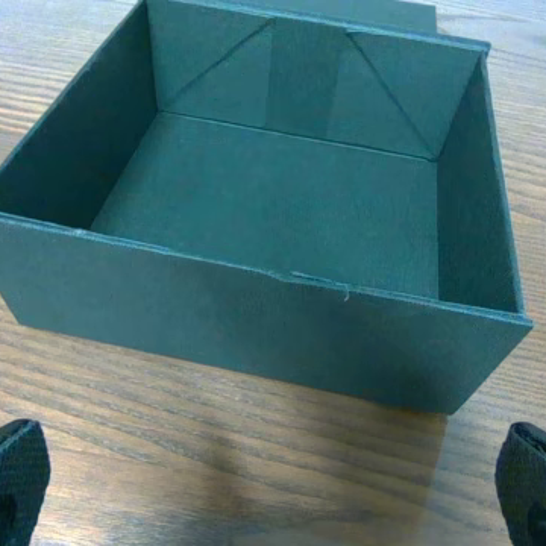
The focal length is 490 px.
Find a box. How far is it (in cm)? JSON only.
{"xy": [237, 217], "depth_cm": 28.4}
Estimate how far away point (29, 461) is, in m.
0.090
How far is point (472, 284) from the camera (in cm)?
20.9
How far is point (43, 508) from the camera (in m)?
0.187
